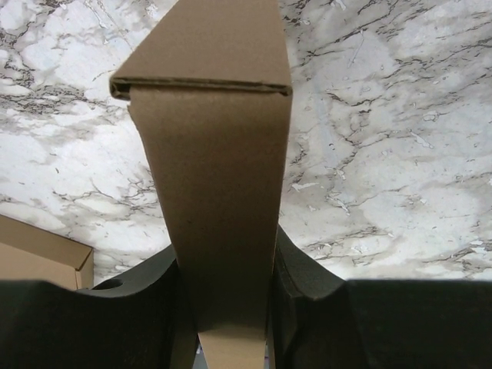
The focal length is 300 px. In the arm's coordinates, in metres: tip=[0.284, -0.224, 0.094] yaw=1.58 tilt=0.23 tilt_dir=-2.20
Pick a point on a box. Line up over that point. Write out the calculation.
Box: at (33, 253)
Going straight down, the gripper lands at: (259, 134)
Gap right in the image ≈ -0.247 m
Gap up in the image ≈ -0.164 m
Image right, in the arm's axes = (cos(yaw), sin(yaw)) = (cos(1.58), sin(1.58)) = (-0.009, 1.000)
Image up, in the arm's axes = (-sin(yaw), cos(yaw)) = (-1.000, -0.009)
Move = gap right × image right + gap up × image up = -0.247 × (-0.009, 1.000) + (-0.164) × (-1.000, -0.009) = (0.166, -0.246) m
Target = tip + move = (0.284, -0.224) + (0.166, -0.246) = (0.450, -0.470) m
Distance to move = √(0.166² + (-0.246)²) = 0.297 m
Lined up to begin with (within 0.02 m)? 0.297 ≥ 0.02, so no
